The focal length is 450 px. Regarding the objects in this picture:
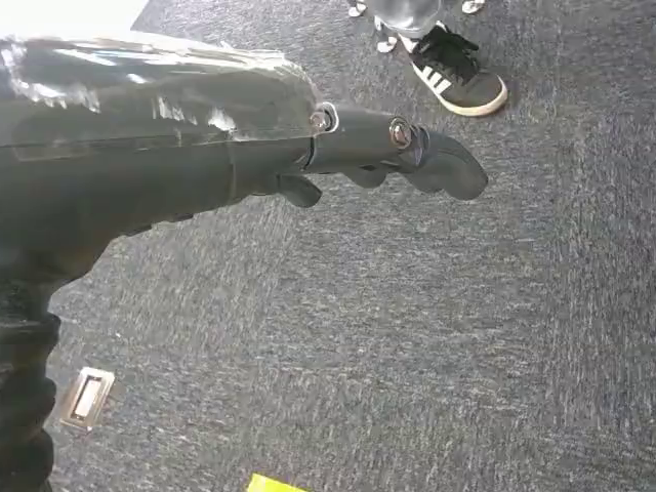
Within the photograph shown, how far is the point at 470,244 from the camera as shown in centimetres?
69.1

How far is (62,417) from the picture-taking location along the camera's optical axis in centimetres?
98.3

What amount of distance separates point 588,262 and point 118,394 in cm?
90.1

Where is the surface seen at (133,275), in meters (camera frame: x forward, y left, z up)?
(1.088, 0.456, -0.070)

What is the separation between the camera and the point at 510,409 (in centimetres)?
55.5

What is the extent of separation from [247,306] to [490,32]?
74.6 centimetres

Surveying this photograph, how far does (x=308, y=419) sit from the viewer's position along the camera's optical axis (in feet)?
2.281

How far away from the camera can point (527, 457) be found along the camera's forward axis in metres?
0.521

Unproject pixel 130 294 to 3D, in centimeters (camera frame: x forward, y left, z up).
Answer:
(105.9, 45.1, -11.3)

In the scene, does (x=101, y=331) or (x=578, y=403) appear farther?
(x=101, y=331)

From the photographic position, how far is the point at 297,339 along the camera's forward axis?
0.775 metres

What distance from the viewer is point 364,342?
0.706 m

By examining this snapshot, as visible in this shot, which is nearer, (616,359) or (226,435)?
(616,359)

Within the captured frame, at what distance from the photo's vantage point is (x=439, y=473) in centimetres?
56.3

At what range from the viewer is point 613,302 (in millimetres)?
551

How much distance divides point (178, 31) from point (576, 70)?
1.386 metres

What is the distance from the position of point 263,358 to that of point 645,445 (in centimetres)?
57.0

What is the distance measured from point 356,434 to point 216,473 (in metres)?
0.260

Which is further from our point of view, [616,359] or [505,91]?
[505,91]

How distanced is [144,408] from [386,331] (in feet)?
1.694

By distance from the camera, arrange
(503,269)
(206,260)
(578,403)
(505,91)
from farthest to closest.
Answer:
1. (206,260)
2. (505,91)
3. (503,269)
4. (578,403)

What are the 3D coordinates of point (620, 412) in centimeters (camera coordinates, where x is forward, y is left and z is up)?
(49.3, -34.4, -19.7)

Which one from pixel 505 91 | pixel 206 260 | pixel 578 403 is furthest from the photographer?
pixel 206 260
